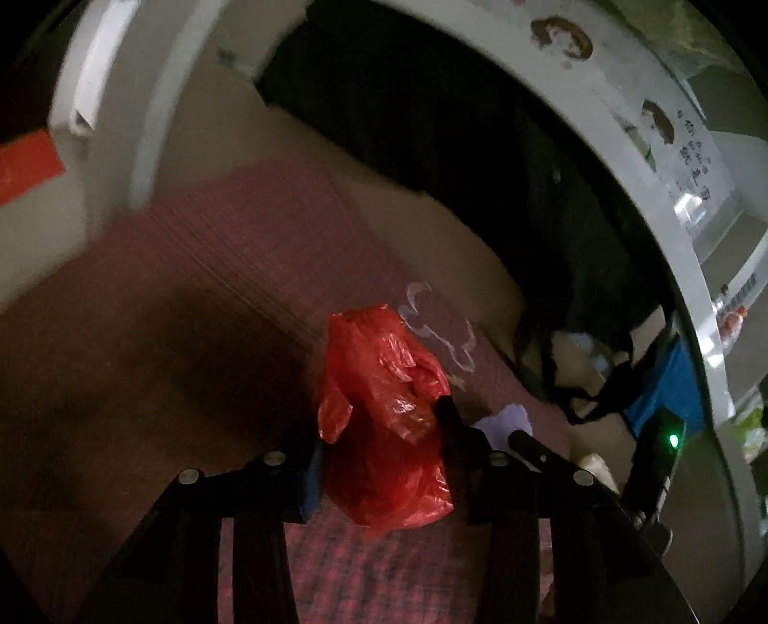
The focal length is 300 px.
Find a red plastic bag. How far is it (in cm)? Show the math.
Pixel: (382, 384)
Opposite edges: (318, 421), (435, 418)
Span in pixels = √((435 − 318)² + (421 − 418)²) = 117 px
True span ≈ 4.2 cm
Distance = focal length × true span ÷ span in pixels = 300 × 4.2 ÷ 117 = 10.8 cm
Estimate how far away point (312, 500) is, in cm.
7.1
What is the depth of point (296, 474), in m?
0.071
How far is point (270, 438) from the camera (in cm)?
15.3
